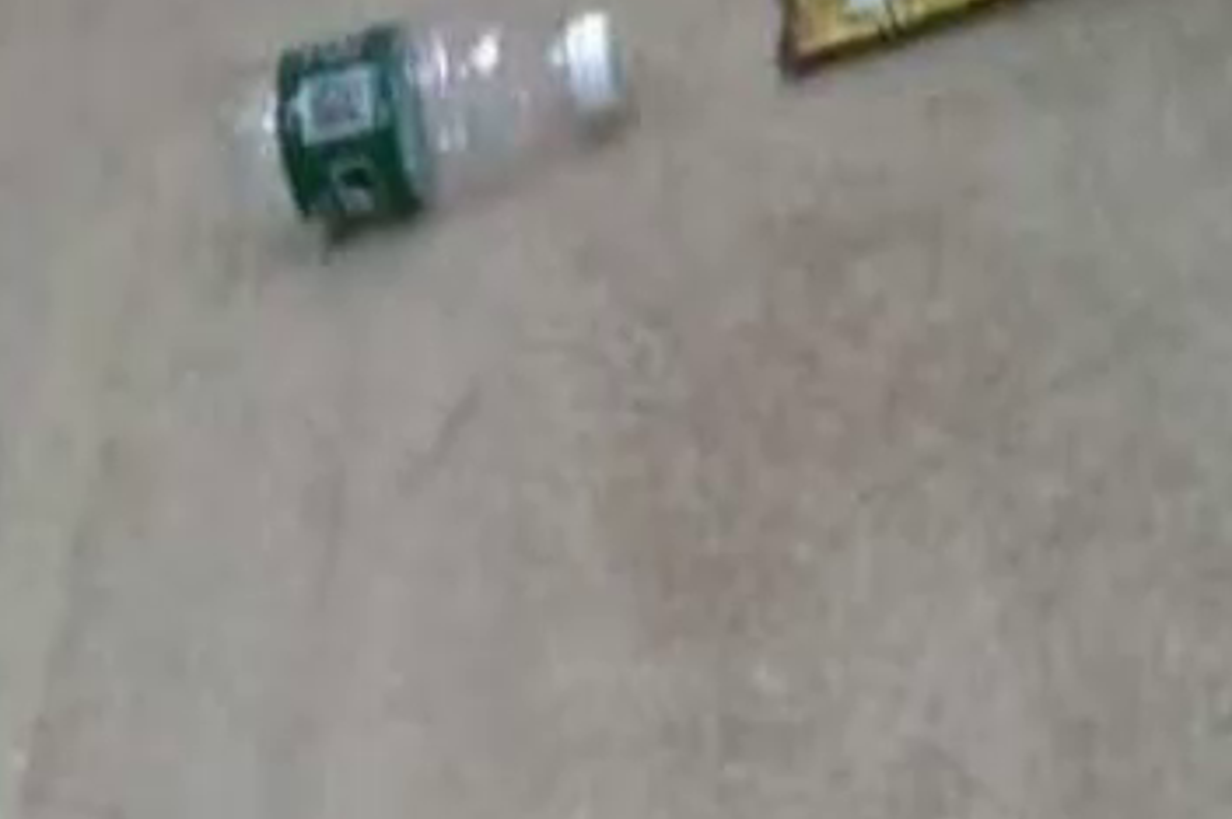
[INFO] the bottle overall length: 167 mm.
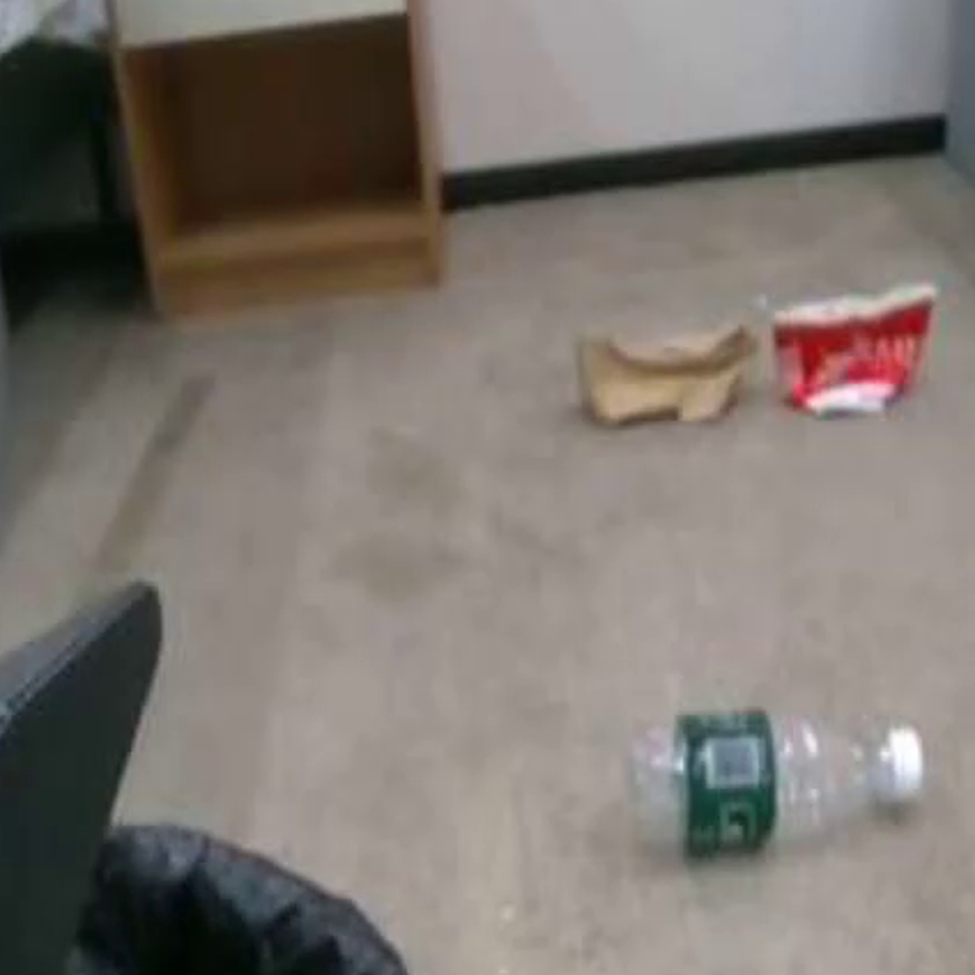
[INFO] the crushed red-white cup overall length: 153 mm.
